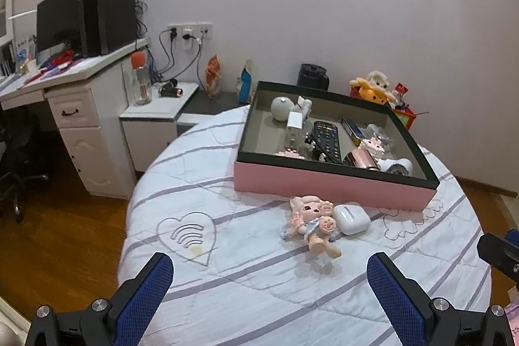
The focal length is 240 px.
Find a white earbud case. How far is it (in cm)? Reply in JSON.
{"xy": [350, 219], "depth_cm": 26.1}
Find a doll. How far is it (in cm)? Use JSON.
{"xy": [311, 225], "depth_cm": 23.8}
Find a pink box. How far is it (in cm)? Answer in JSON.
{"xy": [331, 183], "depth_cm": 27.8}
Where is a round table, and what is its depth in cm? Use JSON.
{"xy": [311, 318], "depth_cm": 19.0}
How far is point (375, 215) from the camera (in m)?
0.291
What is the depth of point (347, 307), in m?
0.199
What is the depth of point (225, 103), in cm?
111.3
